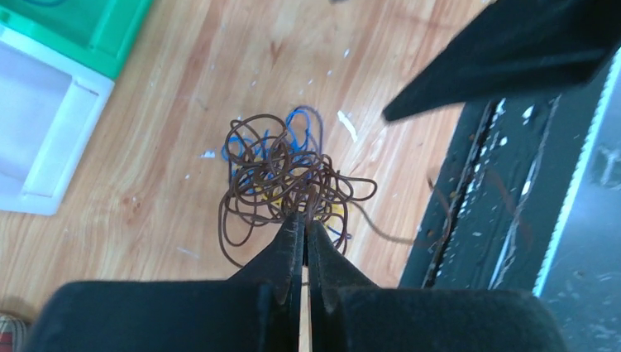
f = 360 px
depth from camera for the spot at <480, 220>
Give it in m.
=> 0.388 m
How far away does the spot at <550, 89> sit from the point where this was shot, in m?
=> 0.143 m
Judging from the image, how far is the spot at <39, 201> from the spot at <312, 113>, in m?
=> 0.241 m
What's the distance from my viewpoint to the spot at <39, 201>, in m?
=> 0.272 m
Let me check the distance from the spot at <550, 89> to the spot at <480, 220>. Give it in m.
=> 0.273 m
